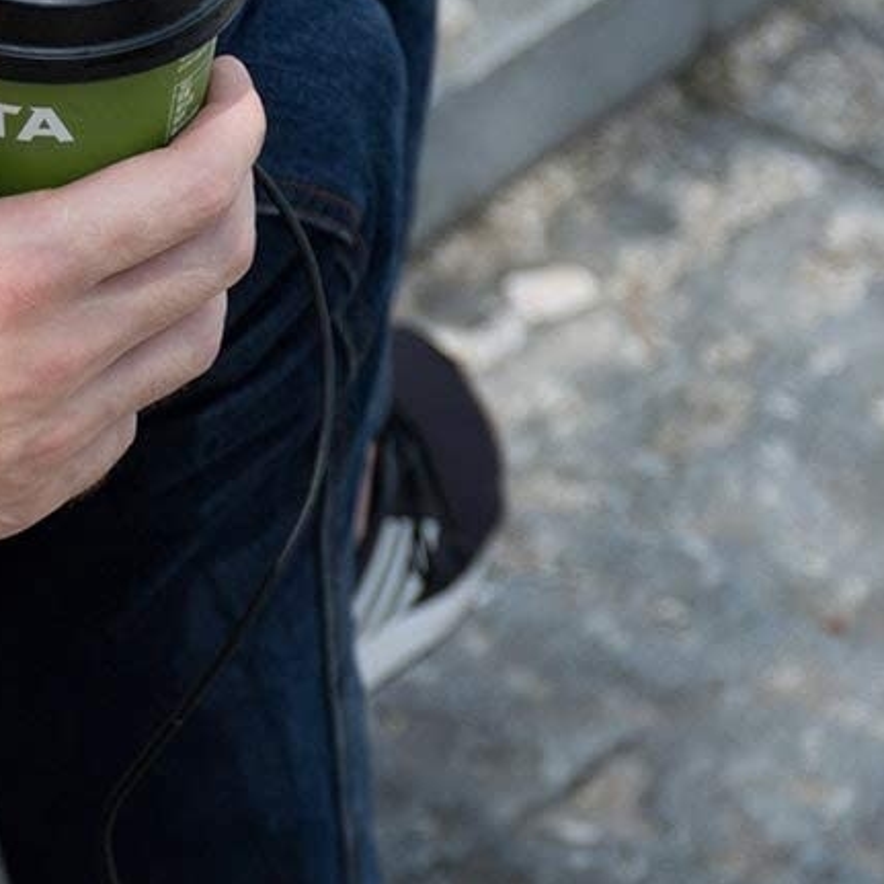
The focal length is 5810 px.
[request] Calculate the distance from the black plastic lid near [62, 9] to the black sneaker near [425, 511]. In metres, please. Answer in JSON.
[reply] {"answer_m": 0.72}
[request] Which is closer: the black plastic lid near [62, 9], the black sneaker near [425, 511]? Answer in JSON.
[reply] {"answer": "black plastic lid"}
